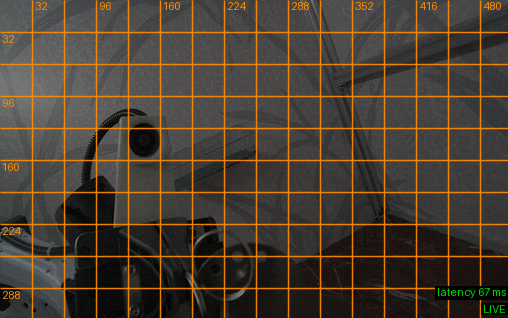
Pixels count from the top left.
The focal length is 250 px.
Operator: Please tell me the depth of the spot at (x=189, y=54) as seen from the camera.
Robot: The distance from the camera to the spot at (x=189, y=54) comes out to 0.678m.
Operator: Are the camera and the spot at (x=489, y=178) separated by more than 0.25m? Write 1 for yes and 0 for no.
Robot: 1
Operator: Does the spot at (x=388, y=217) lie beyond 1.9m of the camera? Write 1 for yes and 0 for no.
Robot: 0
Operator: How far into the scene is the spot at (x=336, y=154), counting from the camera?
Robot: The camera sees the spot at (x=336, y=154) at a depth of 0.833m.
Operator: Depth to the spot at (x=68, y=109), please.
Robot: The picture puts the spot at (x=68, y=109) at a depth of 0.587m.
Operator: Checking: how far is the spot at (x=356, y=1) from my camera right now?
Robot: The z-distance from the camera to the spot at (x=356, y=1) is 0.651m.
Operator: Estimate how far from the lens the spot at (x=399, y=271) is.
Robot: The range from the camera to the spot at (x=399, y=271) is 0.600m.
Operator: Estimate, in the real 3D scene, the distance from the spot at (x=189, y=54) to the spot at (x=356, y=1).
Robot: The estimated distance from the spot at (x=356, y=1) to the spot at (x=189, y=54) is 0.406m.
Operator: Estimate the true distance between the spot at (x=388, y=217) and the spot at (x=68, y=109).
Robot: The distance separating the spot at (x=388, y=217) and the spot at (x=68, y=109) is roughly 0.911m.
